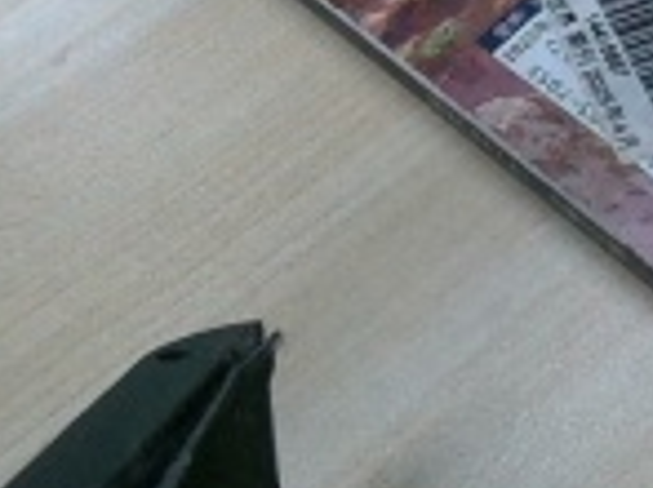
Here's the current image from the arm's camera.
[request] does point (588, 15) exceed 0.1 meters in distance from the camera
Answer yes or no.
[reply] Yes
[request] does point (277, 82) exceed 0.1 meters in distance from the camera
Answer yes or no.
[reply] Yes
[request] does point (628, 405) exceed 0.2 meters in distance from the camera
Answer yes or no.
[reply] No
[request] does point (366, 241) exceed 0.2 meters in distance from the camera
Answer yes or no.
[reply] No
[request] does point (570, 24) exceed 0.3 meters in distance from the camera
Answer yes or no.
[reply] No
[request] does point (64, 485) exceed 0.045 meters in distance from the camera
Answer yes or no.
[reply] Yes
